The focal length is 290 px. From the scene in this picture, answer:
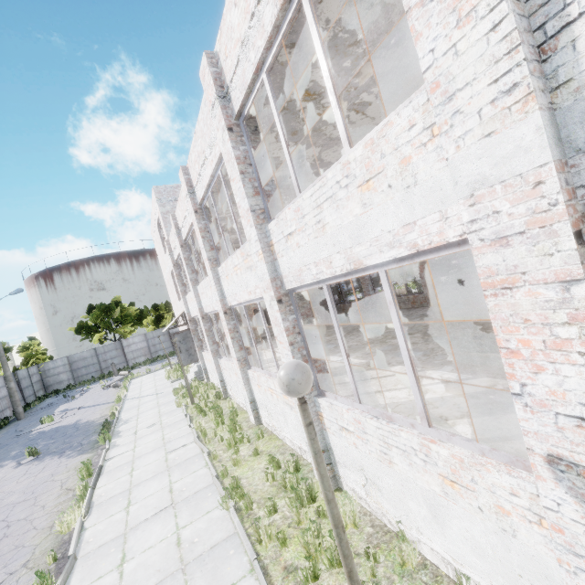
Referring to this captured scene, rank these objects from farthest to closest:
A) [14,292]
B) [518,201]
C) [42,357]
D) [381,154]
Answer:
1. [42,357]
2. [14,292]
3. [381,154]
4. [518,201]

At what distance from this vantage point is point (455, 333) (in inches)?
378

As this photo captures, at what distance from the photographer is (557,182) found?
1.74 metres

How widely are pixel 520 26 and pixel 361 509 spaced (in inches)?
253

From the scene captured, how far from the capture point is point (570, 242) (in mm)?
1761

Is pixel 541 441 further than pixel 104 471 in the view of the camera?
No

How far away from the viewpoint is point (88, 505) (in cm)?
768

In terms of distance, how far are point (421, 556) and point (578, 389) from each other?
3.75 metres

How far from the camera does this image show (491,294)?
7.32 ft

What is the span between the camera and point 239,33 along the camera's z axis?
15.6 feet

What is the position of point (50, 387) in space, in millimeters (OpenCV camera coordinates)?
(-28542, 11169, 34531)

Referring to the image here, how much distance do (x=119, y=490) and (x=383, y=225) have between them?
390 inches

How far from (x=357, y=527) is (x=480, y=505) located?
8.26ft

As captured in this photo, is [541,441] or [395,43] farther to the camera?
[395,43]

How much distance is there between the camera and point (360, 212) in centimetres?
346

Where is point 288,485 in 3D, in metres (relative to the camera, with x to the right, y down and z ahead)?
(-0.09, 4.02, 6.08)

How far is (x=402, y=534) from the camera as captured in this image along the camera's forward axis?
4.34m

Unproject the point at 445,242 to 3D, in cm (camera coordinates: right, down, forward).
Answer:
(139, -45, 265)

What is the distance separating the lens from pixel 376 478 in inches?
183

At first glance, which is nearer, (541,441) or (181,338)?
(541,441)

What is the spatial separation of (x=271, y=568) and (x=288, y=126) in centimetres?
873

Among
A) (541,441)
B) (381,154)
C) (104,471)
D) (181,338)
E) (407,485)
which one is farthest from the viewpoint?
(181,338)

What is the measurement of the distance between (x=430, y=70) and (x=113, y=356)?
144 feet
